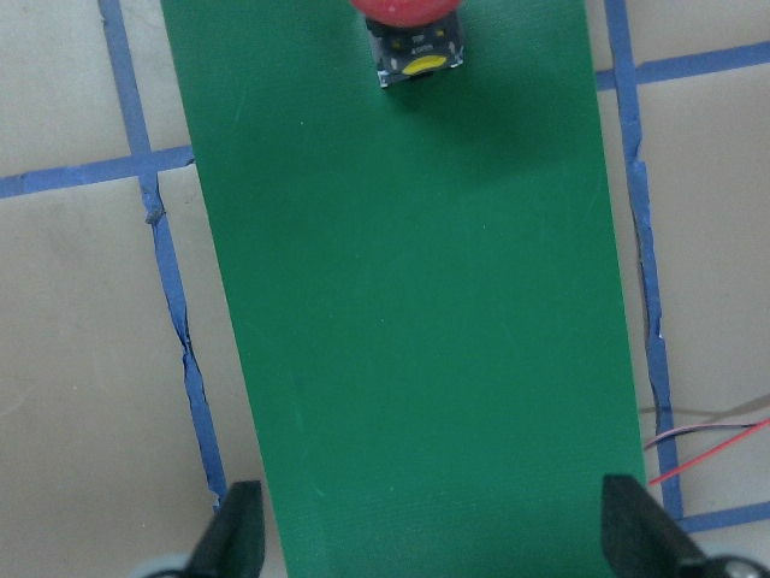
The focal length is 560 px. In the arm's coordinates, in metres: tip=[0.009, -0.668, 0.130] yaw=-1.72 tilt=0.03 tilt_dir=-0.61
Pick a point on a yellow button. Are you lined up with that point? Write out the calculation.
Yellow button: pixel (426, 63)
Where the gripper would land: (415, 421)
Offset right in the picture ~ 0.005 m
Offset up in the picture ~ 0.130 m
Picture right, in the arm's axes = (cos(yaw), sin(yaw)) = (cos(-1.72), sin(-1.72)) = (-0.149, -0.989)
Picture up, in the arm's axes = (-sin(yaw), cos(yaw)) = (0.989, -0.149)
Move = offset right * picture right + offset up * picture up = 0.005 * (-0.149, -0.989) + 0.130 * (0.989, -0.149) = (0.128, -0.024) m
New position = tip + move = (0.009, -0.668) + (0.128, -0.024) = (0.137, -0.692) m
Length of the move = sqrt(0.128**2 + (-0.024)**2) = 0.130 m
Lined up (within 0.02 m)? 0.130 >= 0.02, so no
